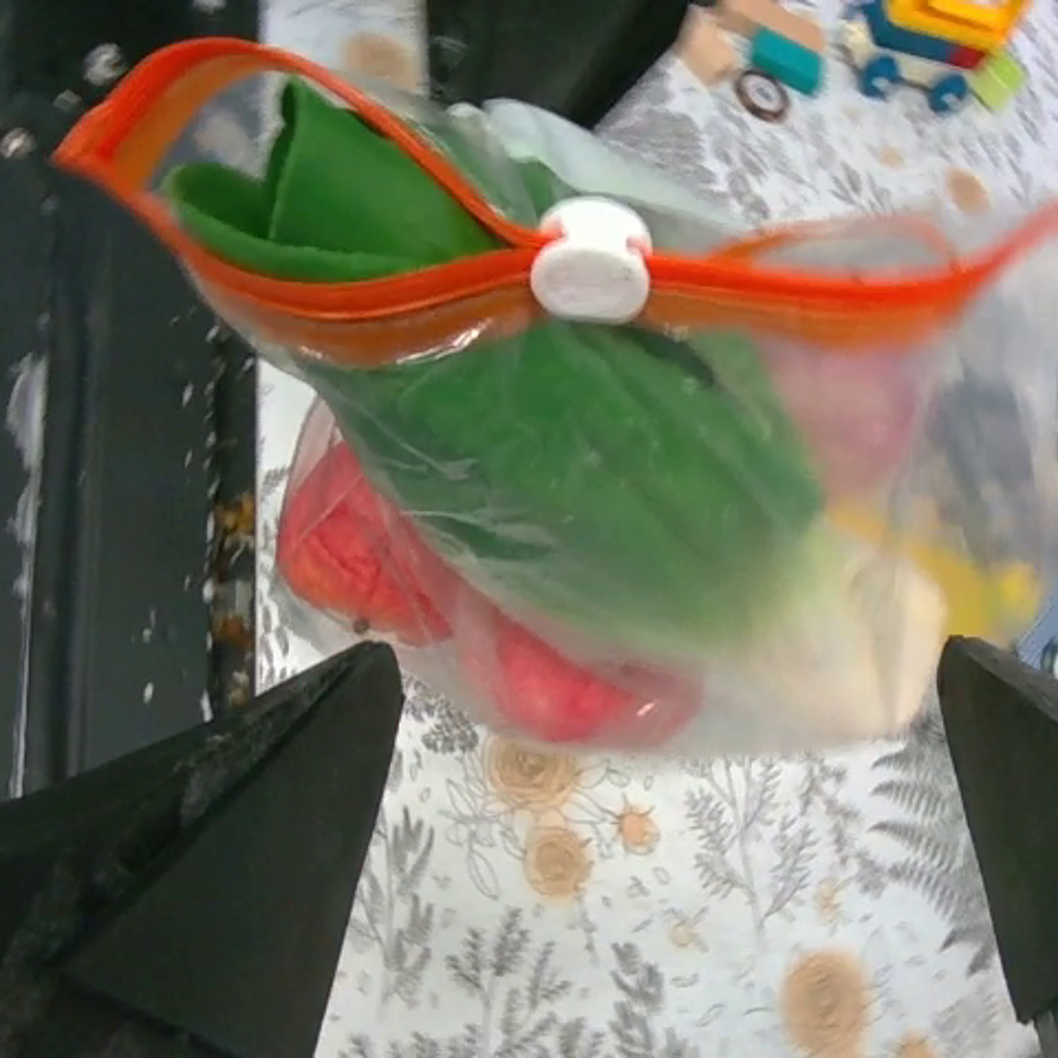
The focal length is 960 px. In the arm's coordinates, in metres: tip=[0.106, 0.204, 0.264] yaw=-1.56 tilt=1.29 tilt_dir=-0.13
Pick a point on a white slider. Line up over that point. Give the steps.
White slider: at (589, 281)
Spot straight below the gripper: (393, 814)
Error right in the picture ≈ -0.025 m (measured parallel to the ground, though from here the point appears right of the landing spot)
Error up in the picture ≈ 0.043 m
Picture right, in the arm's axes = (cos(yaw), sin(yaw)) = (cos(-1.56), sin(-1.56)) = (0.011, -1.000)
Picture up, in the arm's axes = (-sin(yaw), cos(yaw)) = (1.000, 0.011)
Move = error right × picture right + error up × picture up = -0.025 × (0.011, -1.000) + 0.043 × (1.000, 0.011) = (0.043, 0.025) m
New position = tip + move = (0.106, 0.204) + (0.043, 0.025) = (0.149, 0.229) m
Distance to move = √(0.043² + 0.025²) = 0.050 m
Already lined up (within 0.02 m)? 0.050 ≥ 0.02, so no
